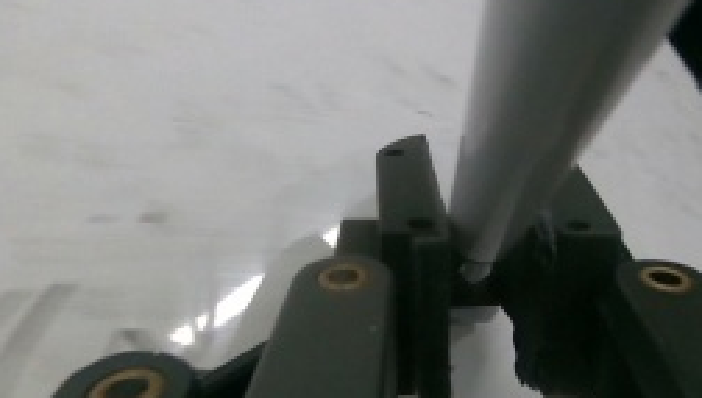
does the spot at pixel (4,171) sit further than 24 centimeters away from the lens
No.
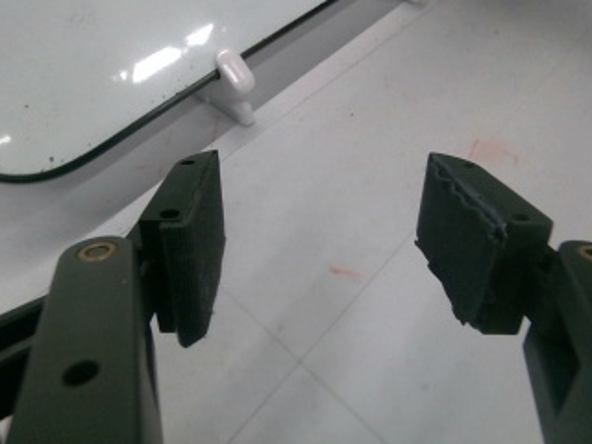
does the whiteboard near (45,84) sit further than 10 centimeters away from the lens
Yes.
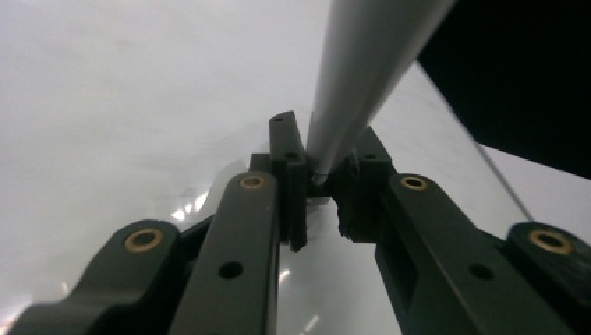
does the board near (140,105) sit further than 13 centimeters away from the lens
No.
